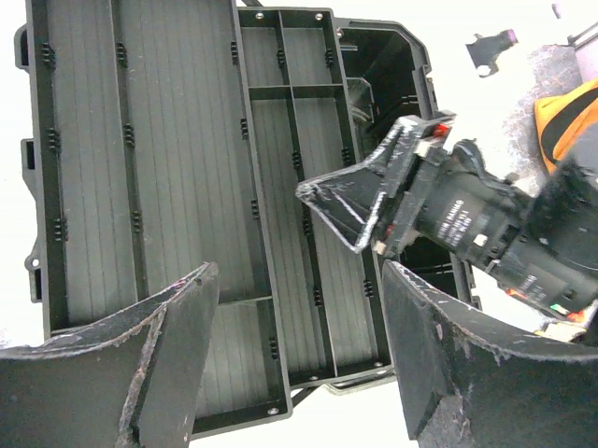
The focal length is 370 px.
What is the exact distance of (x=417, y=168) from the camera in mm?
235

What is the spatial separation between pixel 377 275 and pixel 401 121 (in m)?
0.170

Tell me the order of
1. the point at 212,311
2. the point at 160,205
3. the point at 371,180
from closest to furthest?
the point at 212,311 < the point at 371,180 < the point at 160,205

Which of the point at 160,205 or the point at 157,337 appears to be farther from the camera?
the point at 160,205

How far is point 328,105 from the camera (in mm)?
391

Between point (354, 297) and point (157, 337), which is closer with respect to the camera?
point (157, 337)

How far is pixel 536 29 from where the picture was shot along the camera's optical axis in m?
0.683

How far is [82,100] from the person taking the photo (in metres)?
0.285

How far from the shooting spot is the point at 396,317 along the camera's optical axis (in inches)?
5.01

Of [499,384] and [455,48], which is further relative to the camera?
[455,48]

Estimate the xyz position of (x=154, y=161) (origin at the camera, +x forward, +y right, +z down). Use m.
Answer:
(0.291, -0.120, -0.051)

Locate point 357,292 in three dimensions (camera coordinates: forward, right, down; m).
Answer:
(0.367, 0.053, 0.068)

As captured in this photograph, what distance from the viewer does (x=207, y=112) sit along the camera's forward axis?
30.6 cm

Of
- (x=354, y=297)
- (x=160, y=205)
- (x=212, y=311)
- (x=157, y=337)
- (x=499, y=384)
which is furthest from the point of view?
(x=354, y=297)

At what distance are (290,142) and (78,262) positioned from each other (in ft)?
0.708

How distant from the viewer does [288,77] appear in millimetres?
362

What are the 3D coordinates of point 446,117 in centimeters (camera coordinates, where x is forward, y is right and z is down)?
(24.9, 9.7, -7.4)

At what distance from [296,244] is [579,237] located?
0.231 m

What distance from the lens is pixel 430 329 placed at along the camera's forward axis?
93mm

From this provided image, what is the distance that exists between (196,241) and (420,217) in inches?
6.68

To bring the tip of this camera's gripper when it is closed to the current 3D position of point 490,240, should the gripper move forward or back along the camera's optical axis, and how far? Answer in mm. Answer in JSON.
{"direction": "forward", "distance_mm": 74}

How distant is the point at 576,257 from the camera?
0.604ft

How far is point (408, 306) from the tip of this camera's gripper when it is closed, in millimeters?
51

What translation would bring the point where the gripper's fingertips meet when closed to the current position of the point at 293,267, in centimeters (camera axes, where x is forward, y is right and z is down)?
(20.4, -0.8, 2.1)

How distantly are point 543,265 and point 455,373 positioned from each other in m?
0.167

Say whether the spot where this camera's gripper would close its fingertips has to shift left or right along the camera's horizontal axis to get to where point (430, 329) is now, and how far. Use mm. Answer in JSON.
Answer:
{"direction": "right", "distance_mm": 34}

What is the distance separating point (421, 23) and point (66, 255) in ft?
2.019
